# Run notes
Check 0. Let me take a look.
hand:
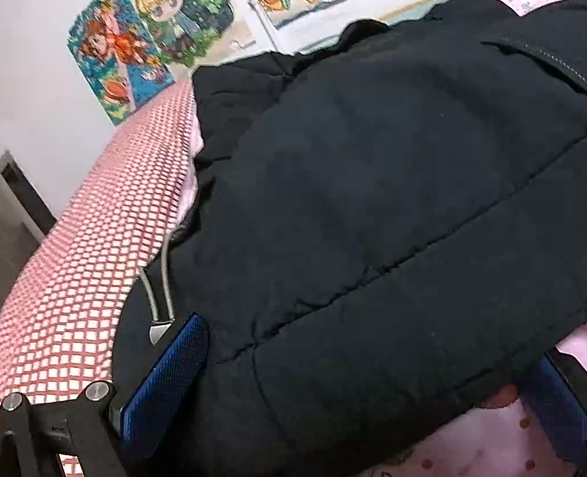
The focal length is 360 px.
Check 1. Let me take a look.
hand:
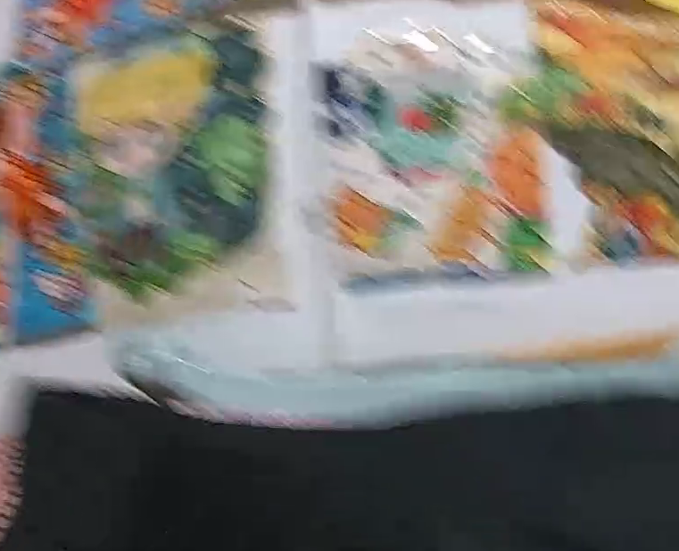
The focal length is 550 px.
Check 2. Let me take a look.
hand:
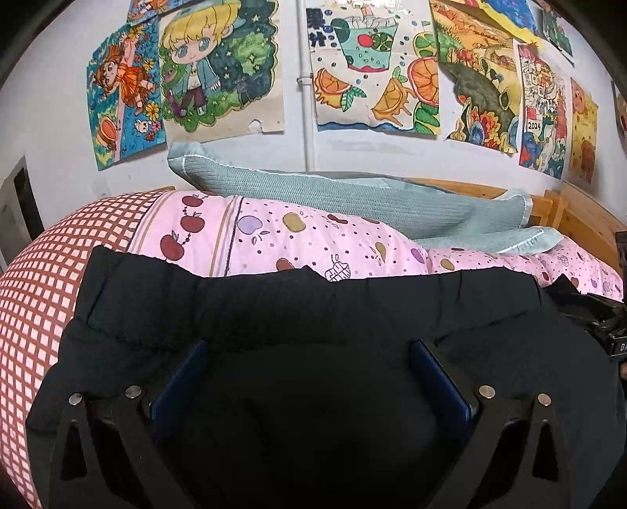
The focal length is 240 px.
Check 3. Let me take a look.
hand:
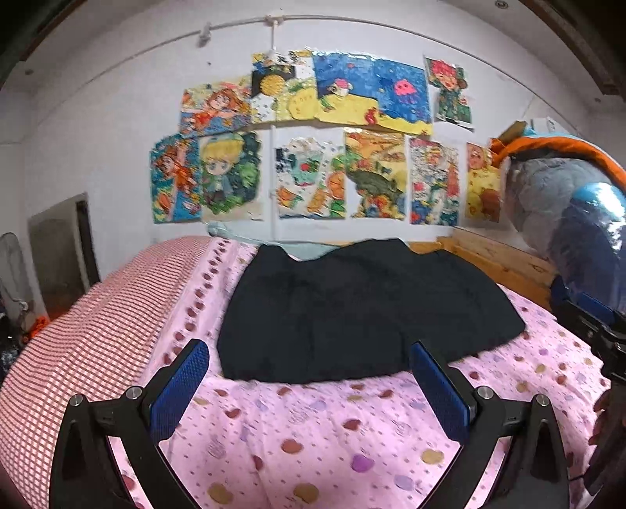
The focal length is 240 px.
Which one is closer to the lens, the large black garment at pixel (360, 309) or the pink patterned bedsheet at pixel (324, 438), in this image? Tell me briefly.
It's the pink patterned bedsheet.
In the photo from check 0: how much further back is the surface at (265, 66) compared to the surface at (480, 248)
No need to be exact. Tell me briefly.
Roughly 40 cm.
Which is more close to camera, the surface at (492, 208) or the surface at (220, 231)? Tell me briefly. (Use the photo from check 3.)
The surface at (220, 231), by the look of it.
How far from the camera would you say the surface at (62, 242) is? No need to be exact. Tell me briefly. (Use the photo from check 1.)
65 cm, roughly.
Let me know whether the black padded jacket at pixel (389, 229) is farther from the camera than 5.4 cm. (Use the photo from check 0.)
Yes
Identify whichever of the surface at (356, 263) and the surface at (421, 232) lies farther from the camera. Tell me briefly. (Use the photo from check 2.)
The surface at (421, 232) is further away.
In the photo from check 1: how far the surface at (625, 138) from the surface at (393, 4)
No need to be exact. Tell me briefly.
About 34 cm.
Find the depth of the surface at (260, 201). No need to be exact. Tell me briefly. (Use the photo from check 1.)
Approximately 65 cm.
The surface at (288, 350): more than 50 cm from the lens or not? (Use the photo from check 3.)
No
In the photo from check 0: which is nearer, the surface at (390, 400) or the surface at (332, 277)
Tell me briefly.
The surface at (390, 400) is closer.
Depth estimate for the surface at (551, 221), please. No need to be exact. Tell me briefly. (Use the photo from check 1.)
The surface at (551, 221) sits about 65 cm away.
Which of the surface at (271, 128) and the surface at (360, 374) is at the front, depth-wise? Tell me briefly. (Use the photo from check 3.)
The surface at (360, 374) is the nearer one.
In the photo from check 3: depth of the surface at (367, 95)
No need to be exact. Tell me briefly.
Around 76 cm.
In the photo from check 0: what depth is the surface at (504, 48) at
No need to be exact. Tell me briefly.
The depth is 10 cm.
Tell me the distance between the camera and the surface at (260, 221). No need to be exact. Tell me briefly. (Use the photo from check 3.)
Depth: 91 cm.
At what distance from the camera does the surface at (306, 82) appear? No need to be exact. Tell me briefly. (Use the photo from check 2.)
The depth is 34 cm.
